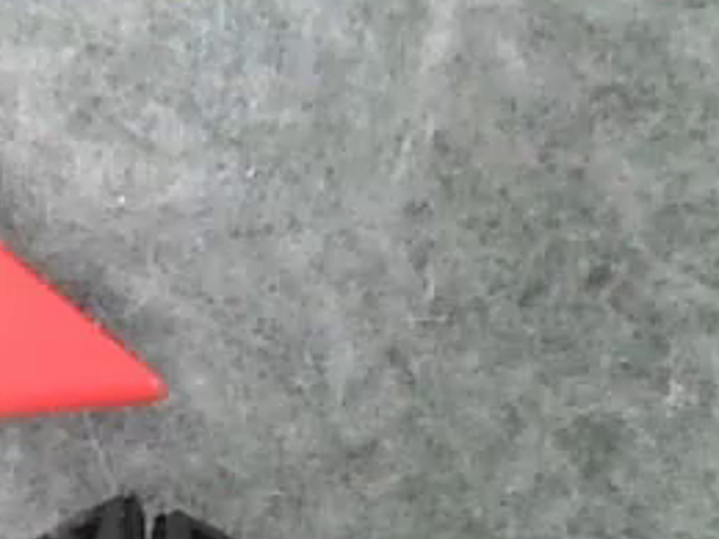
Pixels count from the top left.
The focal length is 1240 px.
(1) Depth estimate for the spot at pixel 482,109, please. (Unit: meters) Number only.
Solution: 0.150
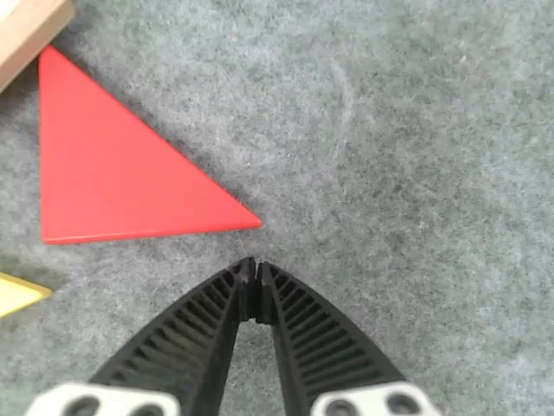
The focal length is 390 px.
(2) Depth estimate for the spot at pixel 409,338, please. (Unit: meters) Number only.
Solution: 0.142
